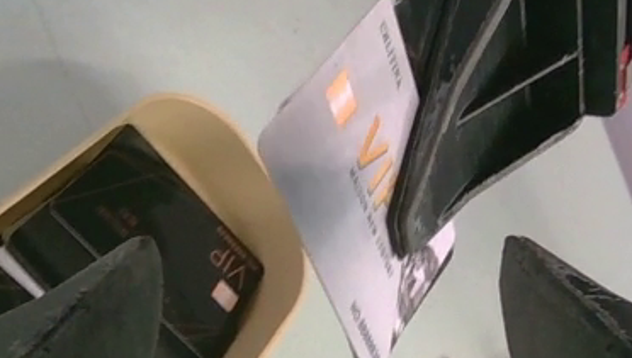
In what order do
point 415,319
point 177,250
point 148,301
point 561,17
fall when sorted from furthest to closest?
point 415,319, point 177,250, point 561,17, point 148,301

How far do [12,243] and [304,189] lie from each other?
0.126 m

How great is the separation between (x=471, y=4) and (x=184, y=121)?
0.142 metres

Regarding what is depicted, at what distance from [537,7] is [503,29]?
0.014m

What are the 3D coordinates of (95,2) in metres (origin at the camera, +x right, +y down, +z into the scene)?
(-0.098, -0.079, 0.325)

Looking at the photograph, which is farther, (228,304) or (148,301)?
(228,304)

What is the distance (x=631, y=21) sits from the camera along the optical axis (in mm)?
214

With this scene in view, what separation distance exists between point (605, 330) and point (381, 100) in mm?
93

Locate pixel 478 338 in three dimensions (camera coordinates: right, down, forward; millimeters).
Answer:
(103, 101, 462)

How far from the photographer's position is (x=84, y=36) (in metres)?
0.313

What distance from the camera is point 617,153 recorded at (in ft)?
2.817

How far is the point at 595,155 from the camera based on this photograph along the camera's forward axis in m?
0.748

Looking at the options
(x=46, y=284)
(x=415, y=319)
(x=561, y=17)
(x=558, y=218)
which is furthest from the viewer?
(x=558, y=218)

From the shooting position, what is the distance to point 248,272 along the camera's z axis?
308mm

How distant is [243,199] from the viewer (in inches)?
12.16

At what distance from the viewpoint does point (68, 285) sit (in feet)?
0.381

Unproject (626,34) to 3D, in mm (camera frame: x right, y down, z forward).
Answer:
(94, -44, 216)

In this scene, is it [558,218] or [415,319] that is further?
[558,218]

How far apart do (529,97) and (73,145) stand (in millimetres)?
177

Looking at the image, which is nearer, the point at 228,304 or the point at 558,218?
the point at 228,304

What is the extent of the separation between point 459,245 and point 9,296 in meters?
0.320

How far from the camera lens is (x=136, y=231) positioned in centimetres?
27.5

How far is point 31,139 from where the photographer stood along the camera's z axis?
27.9cm
